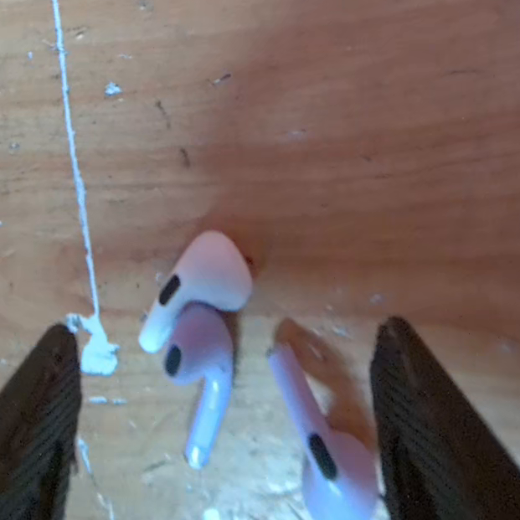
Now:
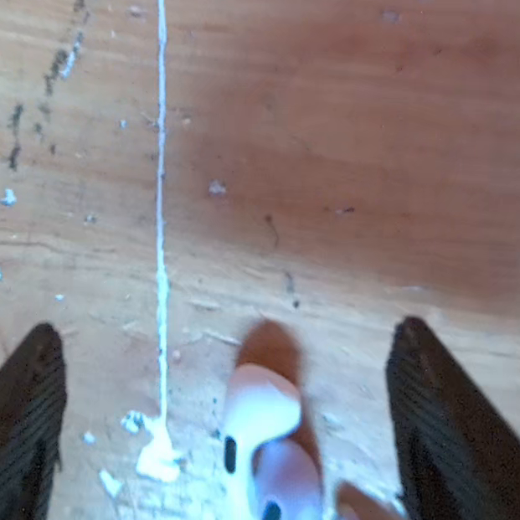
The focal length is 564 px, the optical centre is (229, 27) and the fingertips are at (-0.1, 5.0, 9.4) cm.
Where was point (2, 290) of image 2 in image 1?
out of view
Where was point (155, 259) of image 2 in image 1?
[71, 167]
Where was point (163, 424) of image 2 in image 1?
[98, 319]
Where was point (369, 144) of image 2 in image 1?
[232, 12]
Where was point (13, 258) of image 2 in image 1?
out of view
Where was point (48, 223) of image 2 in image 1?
out of view
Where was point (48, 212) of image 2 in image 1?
out of view
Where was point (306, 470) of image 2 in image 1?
[217, 332]
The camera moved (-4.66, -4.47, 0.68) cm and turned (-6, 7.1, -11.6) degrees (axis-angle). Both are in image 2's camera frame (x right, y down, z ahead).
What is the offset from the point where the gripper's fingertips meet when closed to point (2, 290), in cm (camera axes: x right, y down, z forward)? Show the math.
Match in image 1: out of view, so can't triangulate
Estimated depth ≈ 14.4 cm
Right of the camera ≈ -5.8 cm
Down from the camera ≈ 6.3 cm
From the fingertips = (right, down, depth) - fingertips = (-5.8, 6.3, 14.4) - (-0.1, 5.0, 9.4) = (-5.7, 1.3, 5.0) cm
Between the fingers? no
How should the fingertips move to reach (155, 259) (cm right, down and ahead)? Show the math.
Match in image 1: (71, 167)
Lens distortion: small
With the camera's turn undone = (71, 167) rotated by (6, -7.1, 11.6) degrees = (-24, 68)
Shift in y = 68 - 259 = -191 px
Pixels from centre = 68 - 27 = 41 px
Depth = (focal length · move down - pixels from centre · move ahead) / shift = (564 · (-4.47) - 41 · 0.68) / (-191) = (-2521.08 - 27.88) / (-191) = -2548.96 / (-191) = 13.3 cm
Right of the camera ≈ -1.8 cm
Down from the camera ≈ 5.2 cm
From the fingertips = (right, down, depth) - fingertips = (-1.8, 5.2, 13.3) - (-0.1, 5.0, 9.4) = (-1.7, 0.2, 3.9) cm
Between the fingers? no
